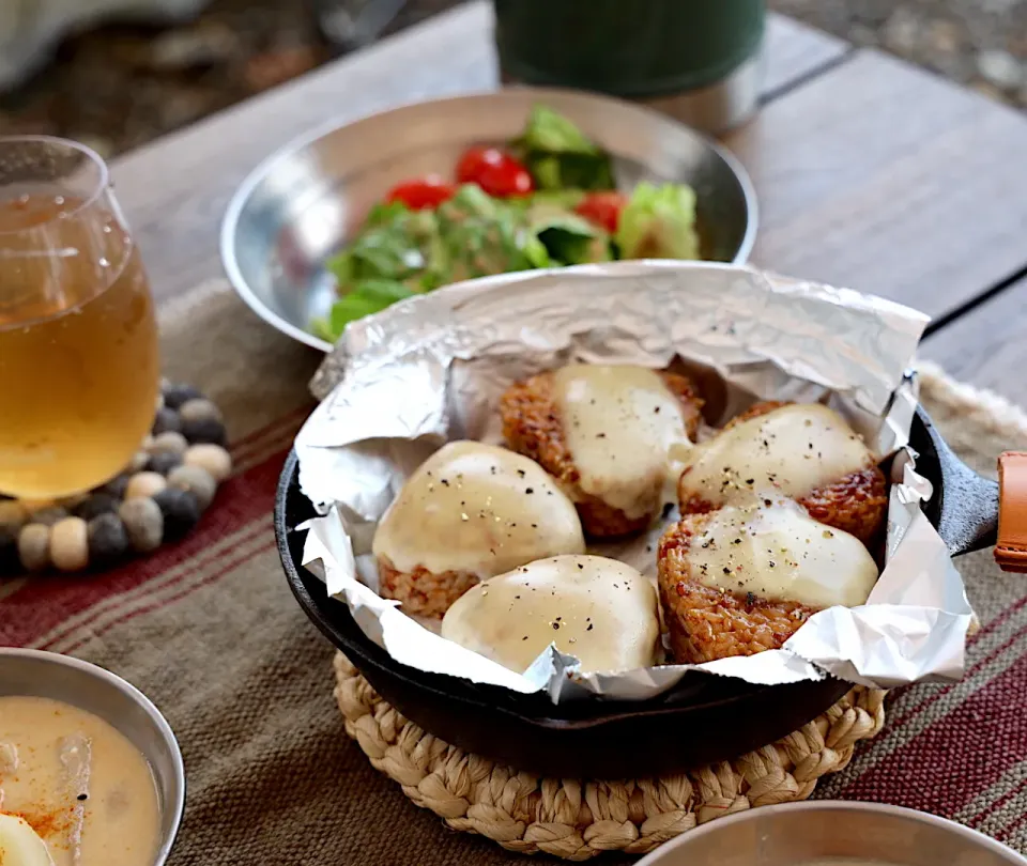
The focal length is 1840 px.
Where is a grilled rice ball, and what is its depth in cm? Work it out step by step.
Pixel: (753, 578)
Opposite edges: (661, 600), (867, 551)
Apparent span = √((867 − 661)² + (600 − 551)²) = 212 px
Real span ≈ 6.3 cm
Depth = focal length × real span ÷ apparent span = 1840 × 6.3 ÷ 212 = 54.7 cm
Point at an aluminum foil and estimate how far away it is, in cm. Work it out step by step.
Pixel: (644, 326)
Opposite edges: (323, 401), (928, 486)
Apparent span = √((928 − 323)² + (486 − 401)²) = 611 px
Real span ≈ 20.6 cm
Depth = focal length × real span ÷ apparent span = 1840 × 20.6 ÷ 611 = 62.0 cm
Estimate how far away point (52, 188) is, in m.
0.658
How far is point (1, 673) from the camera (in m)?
0.549
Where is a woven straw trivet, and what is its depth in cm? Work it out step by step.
Pixel: (592, 803)
Opposite edges: (373, 764), (840, 769)
Apparent span = √((840 − 373)² + (769 − 764)²) = 467 px
Real span ≈ 13.8 cm
Depth = focal length × real span ÷ apparent span = 1840 × 13.8 ÷ 467 = 54.4 cm
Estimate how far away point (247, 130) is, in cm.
93.0
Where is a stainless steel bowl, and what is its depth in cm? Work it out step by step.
Pixel: (427, 143)
Opposite edges: (221, 225), (726, 152)
Apparent span = √((726 − 221)² + (225 − 152)²) = 510 px
Real span ≈ 23.3 cm
Depth = focal length × real span ÷ apparent span = 1840 × 23.3 ÷ 510 = 84.1 cm
